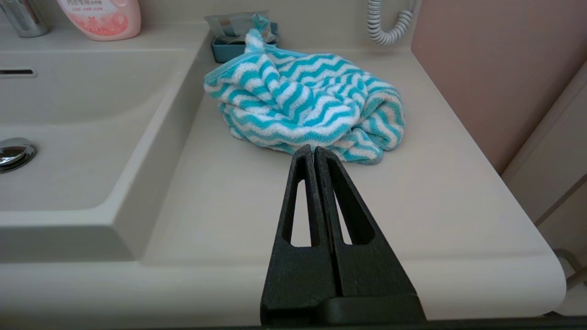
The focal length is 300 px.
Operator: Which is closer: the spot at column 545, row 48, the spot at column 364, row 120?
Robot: The spot at column 364, row 120.
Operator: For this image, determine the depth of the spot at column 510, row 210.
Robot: 29.6 centimeters.
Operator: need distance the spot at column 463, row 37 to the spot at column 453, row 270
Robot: 46.9 centimeters.
